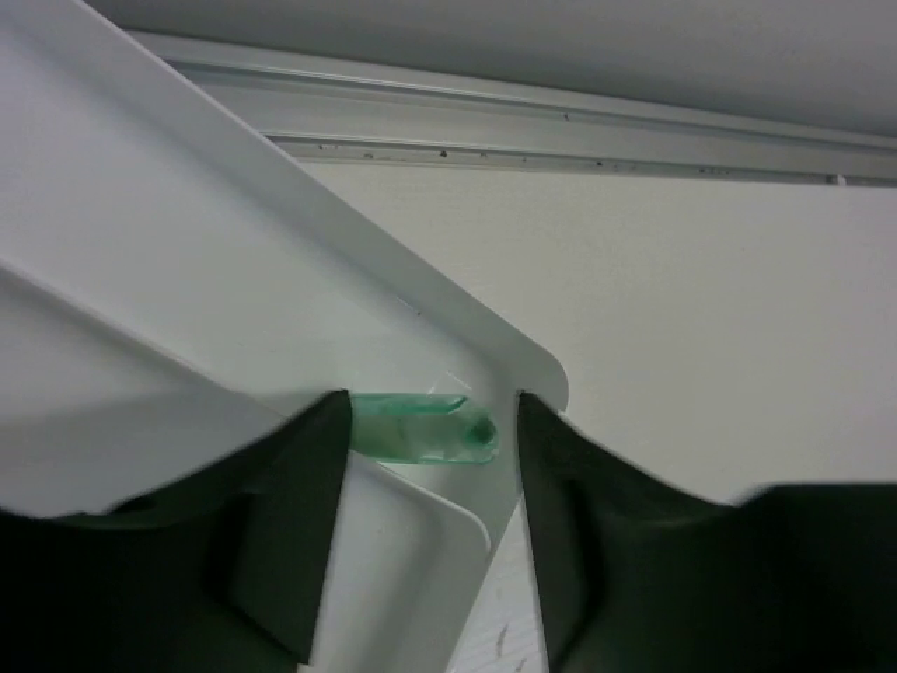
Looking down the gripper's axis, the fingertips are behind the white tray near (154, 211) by 0.077 meters.
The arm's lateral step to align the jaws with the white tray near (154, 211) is 0.098 meters left.
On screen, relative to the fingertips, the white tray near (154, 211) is higher.
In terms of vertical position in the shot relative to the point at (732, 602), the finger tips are further up.
